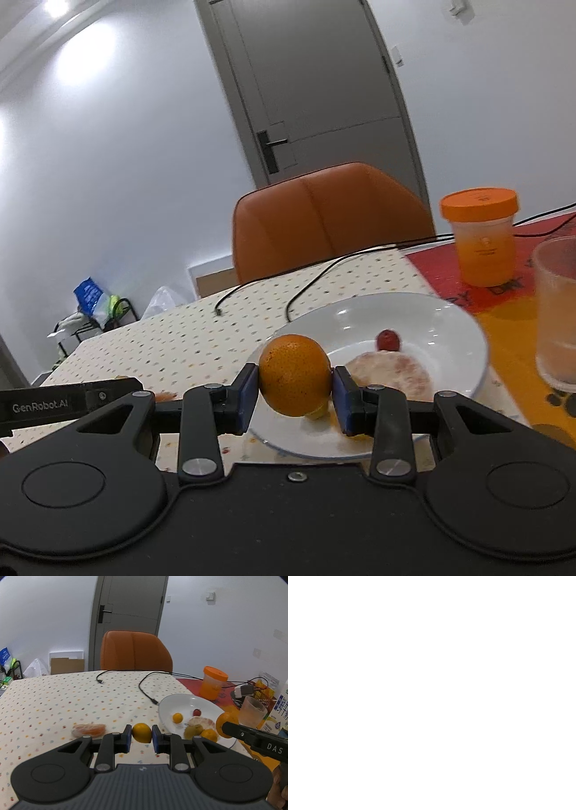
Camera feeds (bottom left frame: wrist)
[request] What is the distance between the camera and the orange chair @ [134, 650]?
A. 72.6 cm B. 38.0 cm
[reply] A
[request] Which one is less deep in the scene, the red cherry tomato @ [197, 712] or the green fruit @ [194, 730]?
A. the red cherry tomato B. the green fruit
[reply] B
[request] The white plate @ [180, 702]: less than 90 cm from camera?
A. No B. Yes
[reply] B
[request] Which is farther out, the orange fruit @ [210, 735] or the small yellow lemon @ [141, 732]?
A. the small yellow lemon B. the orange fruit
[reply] B
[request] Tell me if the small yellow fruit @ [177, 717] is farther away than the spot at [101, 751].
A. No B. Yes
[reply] B
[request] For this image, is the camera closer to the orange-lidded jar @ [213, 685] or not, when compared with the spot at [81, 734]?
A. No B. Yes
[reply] A
